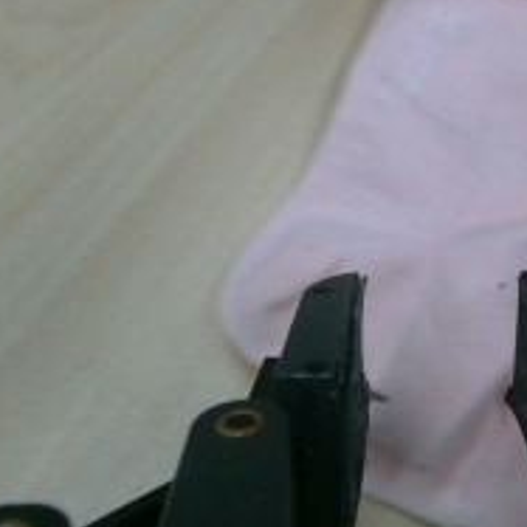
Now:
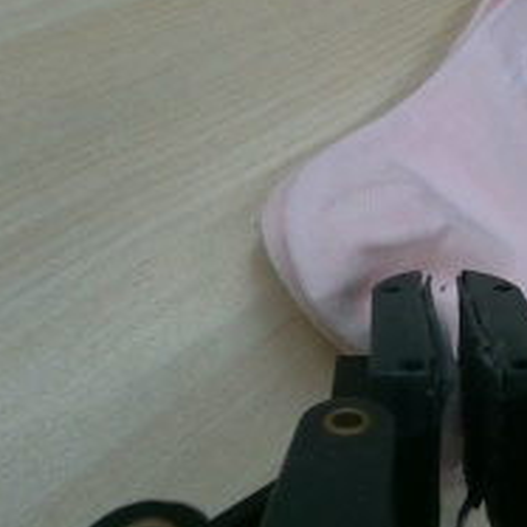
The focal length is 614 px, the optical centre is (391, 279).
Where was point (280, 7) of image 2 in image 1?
[276, 190]
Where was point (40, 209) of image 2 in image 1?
[169, 452]
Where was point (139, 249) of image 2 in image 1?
hidden
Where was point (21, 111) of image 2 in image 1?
[122, 376]
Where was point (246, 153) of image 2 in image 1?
hidden
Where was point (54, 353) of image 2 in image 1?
out of view
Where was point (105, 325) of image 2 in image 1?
hidden
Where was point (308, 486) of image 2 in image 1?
on the gripper
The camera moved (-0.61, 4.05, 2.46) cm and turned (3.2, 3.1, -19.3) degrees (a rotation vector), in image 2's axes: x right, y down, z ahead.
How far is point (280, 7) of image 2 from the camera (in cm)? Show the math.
Match in image 1: (276, 190)
Lens distortion: small
With the camera's turn undone = (276, 190) rotated by (-3.2, -3.1, 19.3) degrees = (273, 185)
Disparity in y = 185 - 7 = 178 px
Pixels from centre = 185 - 279 = -94 px
Depth = (focal length × move down - pixels from centre × move ahead) / disparity = (614 × 4.05 - (-94) × 2.46) / 178 = (2486.7 - (-231.24)) / 178 = 2717.94 / 178 = 15.3 cm
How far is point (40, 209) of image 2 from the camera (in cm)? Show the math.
Match in image 1: (169, 452)
Lens distortion: small
With the camera's turn undone = (169, 452) rotated by (-3.2, -3.1, 19.3) degrees = (75, 401)
Disparity in y = 401 - 209 = 192 px
Pixels from centre = 401 - 279 = 122 px
Depth = (focal length × move down - pixels from centre × move ahead) / disparity = (614 × 4.05 - 122 × 2.46) / 192 = (2486.7 - 300.12) / 192 = 2186.58 / 192 = 11.4 cm
